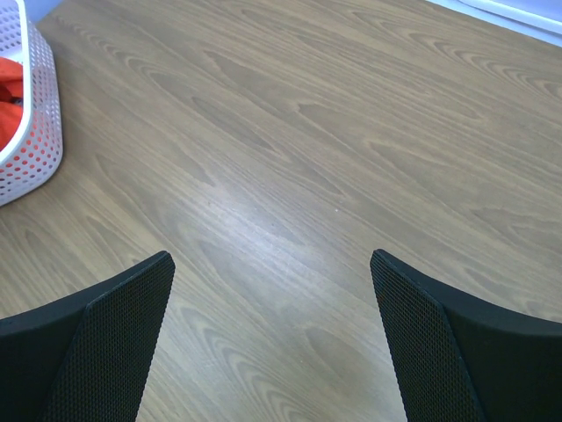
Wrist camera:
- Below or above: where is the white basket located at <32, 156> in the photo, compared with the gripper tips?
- Above.
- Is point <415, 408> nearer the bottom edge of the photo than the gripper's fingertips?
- Yes.
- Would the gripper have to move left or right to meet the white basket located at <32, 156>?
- Left.
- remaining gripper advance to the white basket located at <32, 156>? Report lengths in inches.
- About 9.8 inches.
